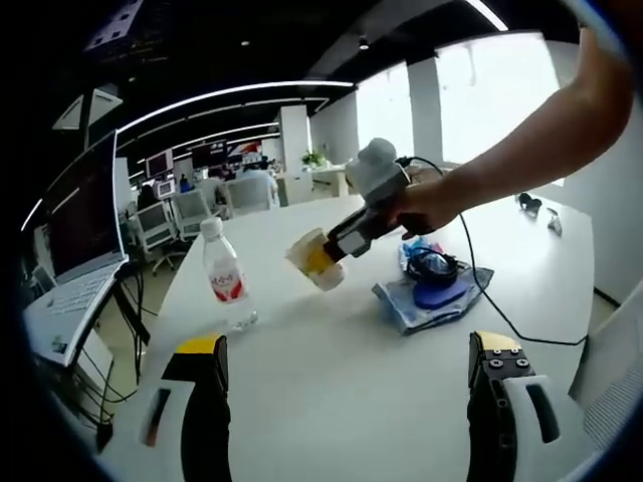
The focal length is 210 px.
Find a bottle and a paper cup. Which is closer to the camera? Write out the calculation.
Bottle: pixel (222, 265), depth ≈ 25.0 cm
Paper cup: pixel (306, 253), depth ≈ 28.9 cm
Compare the depths: 25.0 < 28.9
Closer: bottle
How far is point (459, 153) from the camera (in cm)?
238.2
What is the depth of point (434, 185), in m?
0.237
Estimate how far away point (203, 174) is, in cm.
266.3
